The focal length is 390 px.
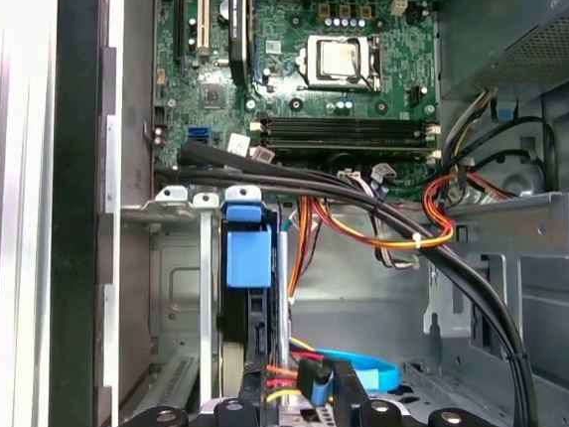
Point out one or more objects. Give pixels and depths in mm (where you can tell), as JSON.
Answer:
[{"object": "blue data cable", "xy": [361, 366]}, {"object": "disk", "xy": [249, 249], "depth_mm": 188}]

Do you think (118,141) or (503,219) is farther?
(503,219)

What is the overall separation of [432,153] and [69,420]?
30.2 centimetres

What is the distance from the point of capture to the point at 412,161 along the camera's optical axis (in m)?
0.343

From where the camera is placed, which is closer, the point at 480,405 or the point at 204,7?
the point at 480,405

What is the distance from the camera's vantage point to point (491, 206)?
0.871 feet

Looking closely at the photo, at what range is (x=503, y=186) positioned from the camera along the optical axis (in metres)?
0.362

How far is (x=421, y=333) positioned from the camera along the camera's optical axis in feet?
1.153

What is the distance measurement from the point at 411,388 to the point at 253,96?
26.9cm

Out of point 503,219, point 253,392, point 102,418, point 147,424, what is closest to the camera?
point 147,424

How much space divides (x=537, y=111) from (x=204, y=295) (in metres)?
0.356

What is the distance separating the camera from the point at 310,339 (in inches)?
13.47

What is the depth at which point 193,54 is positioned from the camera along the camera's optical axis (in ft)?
1.099

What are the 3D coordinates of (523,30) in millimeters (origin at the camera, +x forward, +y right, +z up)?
(255, 153, 117)

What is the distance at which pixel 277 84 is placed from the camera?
341mm

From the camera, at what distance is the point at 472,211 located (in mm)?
290

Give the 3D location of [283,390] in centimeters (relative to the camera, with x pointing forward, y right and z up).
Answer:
(18.3, 0.0, -8.4)

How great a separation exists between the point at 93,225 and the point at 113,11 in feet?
0.331
